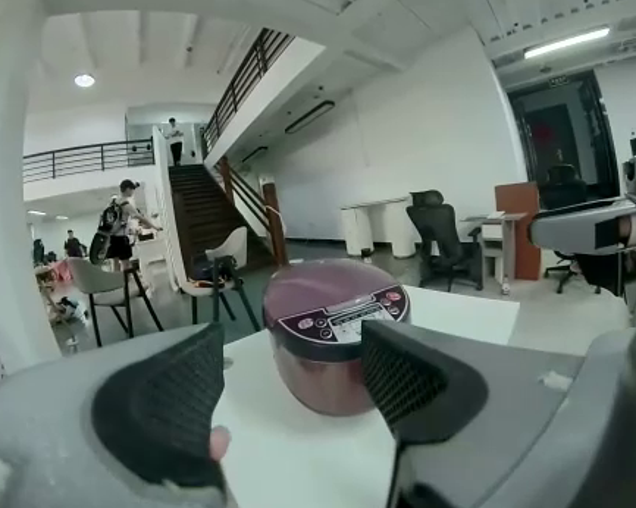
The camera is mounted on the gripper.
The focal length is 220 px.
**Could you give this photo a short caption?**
A gripper reaches toward a shiny appliance on a white table in a bright, open two-level office.

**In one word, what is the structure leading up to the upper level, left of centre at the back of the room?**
Stairs

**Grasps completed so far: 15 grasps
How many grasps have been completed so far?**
15 grasps

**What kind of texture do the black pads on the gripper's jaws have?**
A fine grid of small bumps

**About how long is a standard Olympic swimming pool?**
50 metres

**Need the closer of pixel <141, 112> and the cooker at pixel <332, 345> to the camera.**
The cooker at pixel <332, 345> is closer to the camera.

